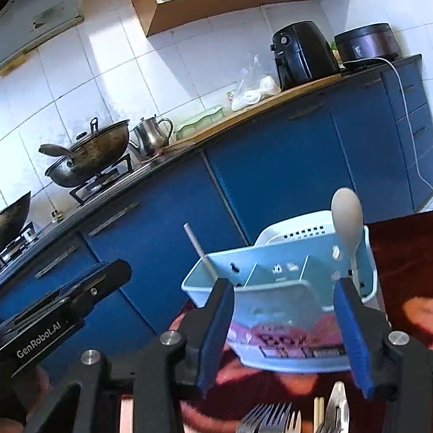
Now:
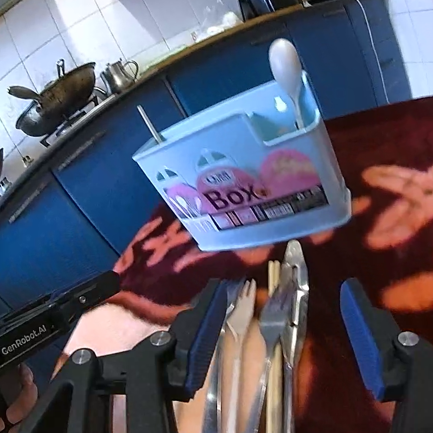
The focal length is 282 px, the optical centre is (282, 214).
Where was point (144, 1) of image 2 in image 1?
[181, 53]
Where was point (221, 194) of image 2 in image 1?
[274, 337]
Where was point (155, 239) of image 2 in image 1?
hidden
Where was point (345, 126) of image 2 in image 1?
[386, 236]
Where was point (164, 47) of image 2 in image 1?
[199, 105]
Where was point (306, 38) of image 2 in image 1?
[344, 111]
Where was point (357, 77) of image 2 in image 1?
[390, 149]
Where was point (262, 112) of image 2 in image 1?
[317, 256]
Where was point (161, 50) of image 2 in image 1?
[197, 108]
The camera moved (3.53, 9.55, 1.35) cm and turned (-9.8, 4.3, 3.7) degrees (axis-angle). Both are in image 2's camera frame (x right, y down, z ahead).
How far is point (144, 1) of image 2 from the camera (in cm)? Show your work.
In image 1: (181, 53)
Lens distortion: too large to triangulate
Estimated depth: about 86.9 cm
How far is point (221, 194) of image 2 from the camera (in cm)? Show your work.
In image 1: (274, 337)
Lens distortion: too large to triangulate
Estimated depth: about 26.3 cm
